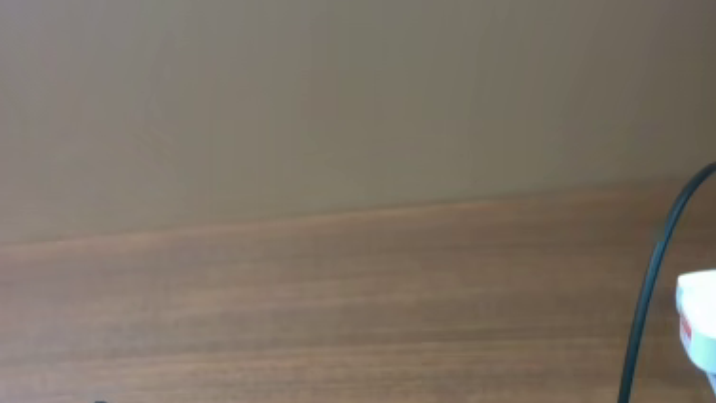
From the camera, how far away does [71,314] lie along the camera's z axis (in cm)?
56.0

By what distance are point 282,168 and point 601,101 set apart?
325 mm

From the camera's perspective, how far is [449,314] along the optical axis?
1.454 ft

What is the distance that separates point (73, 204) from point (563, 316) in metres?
0.553

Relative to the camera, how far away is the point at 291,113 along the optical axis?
624 mm

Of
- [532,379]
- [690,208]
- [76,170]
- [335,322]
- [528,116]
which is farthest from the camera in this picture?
[76,170]

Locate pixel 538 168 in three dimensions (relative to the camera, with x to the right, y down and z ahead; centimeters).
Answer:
(18.1, -3.3, 60.3)

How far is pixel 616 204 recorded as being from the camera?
1.801ft

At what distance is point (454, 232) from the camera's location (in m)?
0.559

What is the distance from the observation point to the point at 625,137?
576 millimetres

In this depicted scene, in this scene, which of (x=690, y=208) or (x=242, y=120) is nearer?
(x=690, y=208)

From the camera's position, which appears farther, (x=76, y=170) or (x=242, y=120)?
(x=76, y=170)

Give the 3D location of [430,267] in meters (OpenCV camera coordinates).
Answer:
(0.061, 0.055, 0.513)

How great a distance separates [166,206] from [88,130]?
110 millimetres

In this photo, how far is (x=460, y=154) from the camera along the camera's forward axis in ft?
2.007

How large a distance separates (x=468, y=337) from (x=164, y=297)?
0.925ft

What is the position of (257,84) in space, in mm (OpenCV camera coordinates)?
(-97, -114, 618)

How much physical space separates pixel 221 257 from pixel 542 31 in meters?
0.368

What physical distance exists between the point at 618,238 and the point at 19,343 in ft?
1.653

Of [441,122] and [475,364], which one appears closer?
[475,364]

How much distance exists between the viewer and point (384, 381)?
15.42 inches

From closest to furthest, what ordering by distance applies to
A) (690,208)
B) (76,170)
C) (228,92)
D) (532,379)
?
(532,379), (690,208), (228,92), (76,170)

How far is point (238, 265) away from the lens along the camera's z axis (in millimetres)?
587
